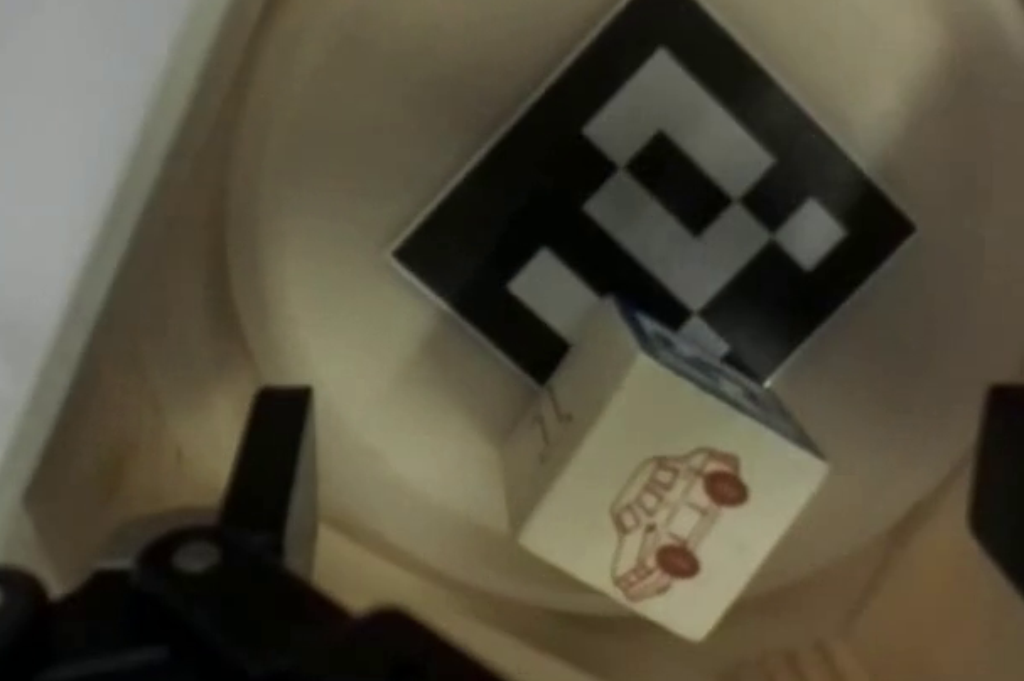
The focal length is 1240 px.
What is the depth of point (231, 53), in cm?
16.7
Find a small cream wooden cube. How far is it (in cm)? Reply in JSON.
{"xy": [662, 508], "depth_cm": 15.9}
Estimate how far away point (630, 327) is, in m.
0.163
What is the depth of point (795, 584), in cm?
19.5
